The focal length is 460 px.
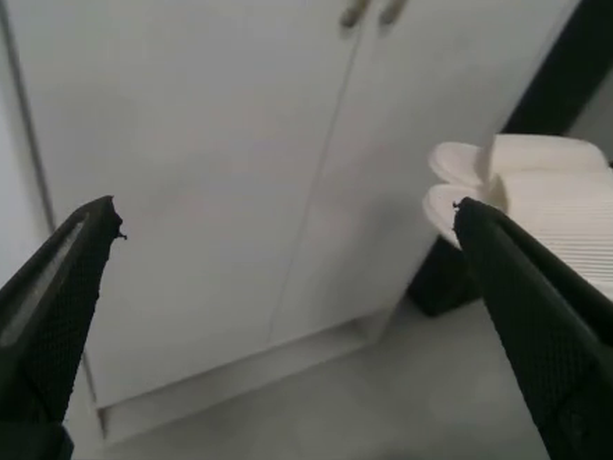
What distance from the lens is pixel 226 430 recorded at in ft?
2.12

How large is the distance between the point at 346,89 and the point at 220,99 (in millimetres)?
106

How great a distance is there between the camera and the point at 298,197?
40.3 centimetres

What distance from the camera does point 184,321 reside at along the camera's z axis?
0.44 metres

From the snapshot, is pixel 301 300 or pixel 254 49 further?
pixel 301 300

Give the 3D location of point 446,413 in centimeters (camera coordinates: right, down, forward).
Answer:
(22.3, 29.7, 76.3)

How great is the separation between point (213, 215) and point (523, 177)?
0.716 ft

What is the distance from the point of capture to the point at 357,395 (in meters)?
0.74

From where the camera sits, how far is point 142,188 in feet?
0.99

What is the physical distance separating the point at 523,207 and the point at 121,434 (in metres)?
0.58

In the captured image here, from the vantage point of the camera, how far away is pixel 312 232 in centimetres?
44.9

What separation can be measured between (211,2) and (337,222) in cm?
25.9

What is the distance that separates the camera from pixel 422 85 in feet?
1.31

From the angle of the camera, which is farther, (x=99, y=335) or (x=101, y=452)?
(x=101, y=452)

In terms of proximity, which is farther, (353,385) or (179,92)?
(353,385)

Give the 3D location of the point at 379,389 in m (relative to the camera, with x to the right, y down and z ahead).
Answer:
(0.116, 0.261, 0.760)

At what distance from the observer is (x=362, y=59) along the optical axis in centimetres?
34.3

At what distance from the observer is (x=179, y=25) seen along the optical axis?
0.811 ft

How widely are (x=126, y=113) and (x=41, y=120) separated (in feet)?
0.16

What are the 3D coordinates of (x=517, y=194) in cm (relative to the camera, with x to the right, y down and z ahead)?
(10.4, -1.8, 23.8)

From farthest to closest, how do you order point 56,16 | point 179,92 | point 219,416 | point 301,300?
point 219,416, point 301,300, point 179,92, point 56,16

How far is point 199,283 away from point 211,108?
0.18 m

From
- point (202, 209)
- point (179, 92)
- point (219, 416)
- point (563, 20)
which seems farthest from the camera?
point (219, 416)
